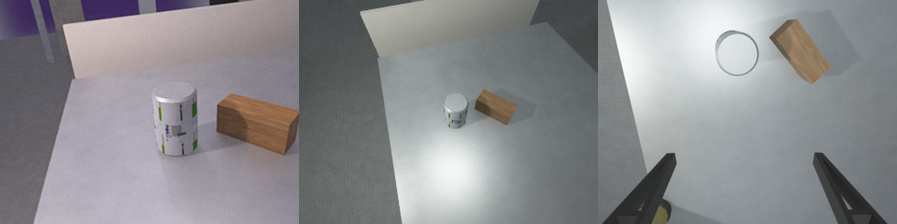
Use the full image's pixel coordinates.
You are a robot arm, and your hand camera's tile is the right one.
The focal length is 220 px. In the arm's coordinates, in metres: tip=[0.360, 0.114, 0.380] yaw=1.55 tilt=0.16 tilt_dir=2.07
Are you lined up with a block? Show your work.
Block: at (800, 51)
Spot straight below the gripper: (720, 56)
Offset right in the picture ≈ 0.159 m
Offset up in the picture ≈ 0.002 m
Picture right, in the arm's axes = (cos(yaw), sin(yaw)) = (cos(1.55), sin(1.55)) = (0.021, 1.000)
Picture up, in the arm's axes = (-sin(yaw), cos(yaw)) = (-1.000, 0.021)
Move = offset right · picture right + offset up · picture up = 0.159 · (0.021, 1.000) + 0.002 · (-1.000, 0.021) = (0.001, 0.159) m
Target = tip + move = (0.360, 0.114) + (0.001, 0.159) = (0.361, 0.273) m
Length of the move = √(0.001² + 0.159²) = 0.159 m
Lined up (within 0.02 m)? 0.159 ≥ 0.02, so no
